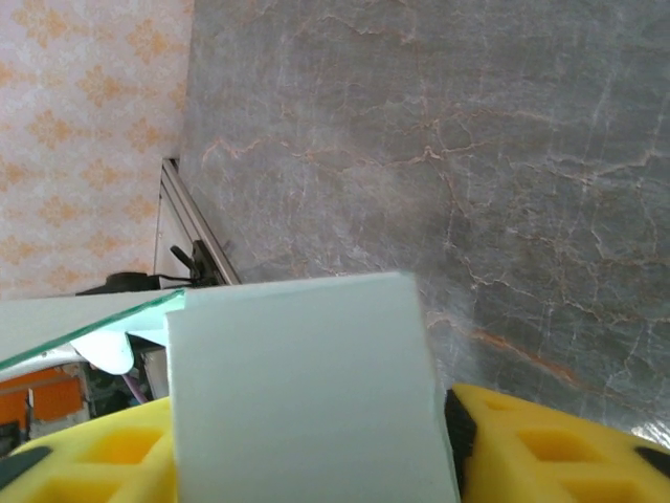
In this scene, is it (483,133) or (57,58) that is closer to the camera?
(483,133)

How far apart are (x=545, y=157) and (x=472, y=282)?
0.233ft

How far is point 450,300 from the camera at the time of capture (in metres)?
0.227

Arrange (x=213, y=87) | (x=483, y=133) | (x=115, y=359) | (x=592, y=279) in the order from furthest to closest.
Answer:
(x=213, y=87)
(x=115, y=359)
(x=483, y=133)
(x=592, y=279)

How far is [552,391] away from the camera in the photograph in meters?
0.185

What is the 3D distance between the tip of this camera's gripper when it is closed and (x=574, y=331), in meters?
0.129

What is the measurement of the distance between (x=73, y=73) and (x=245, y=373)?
647 millimetres

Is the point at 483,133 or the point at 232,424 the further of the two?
the point at 483,133

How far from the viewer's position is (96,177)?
2.121 ft

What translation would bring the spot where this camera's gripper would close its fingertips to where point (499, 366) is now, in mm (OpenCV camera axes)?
(81, 24, 112)

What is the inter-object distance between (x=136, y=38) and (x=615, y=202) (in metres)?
0.621

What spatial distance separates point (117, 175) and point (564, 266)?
68.0 cm

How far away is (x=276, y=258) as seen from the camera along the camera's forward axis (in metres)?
0.389

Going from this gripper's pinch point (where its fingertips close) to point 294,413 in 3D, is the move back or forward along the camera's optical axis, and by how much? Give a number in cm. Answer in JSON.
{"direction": "back", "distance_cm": 2.9}

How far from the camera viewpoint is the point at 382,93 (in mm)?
255

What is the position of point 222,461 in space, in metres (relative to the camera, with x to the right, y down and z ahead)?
(-0.018, 0.032, 0.061)

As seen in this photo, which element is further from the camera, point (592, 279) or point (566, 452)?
point (592, 279)

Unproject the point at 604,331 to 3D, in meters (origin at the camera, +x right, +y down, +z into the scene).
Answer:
(0.108, 0.034, 0.165)

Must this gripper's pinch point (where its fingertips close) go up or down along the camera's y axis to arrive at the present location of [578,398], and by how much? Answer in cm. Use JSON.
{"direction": "down", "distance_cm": 3.0}

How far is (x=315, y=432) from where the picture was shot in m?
0.064

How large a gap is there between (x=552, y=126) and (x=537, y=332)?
0.092m

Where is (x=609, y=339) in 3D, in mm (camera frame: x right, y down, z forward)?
(109, 37, 163)

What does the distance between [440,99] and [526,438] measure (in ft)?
0.624

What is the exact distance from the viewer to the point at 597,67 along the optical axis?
0.158m

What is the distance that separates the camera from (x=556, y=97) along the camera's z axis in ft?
0.562

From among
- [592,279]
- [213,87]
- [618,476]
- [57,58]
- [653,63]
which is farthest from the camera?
[57,58]

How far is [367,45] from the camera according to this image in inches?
10.30
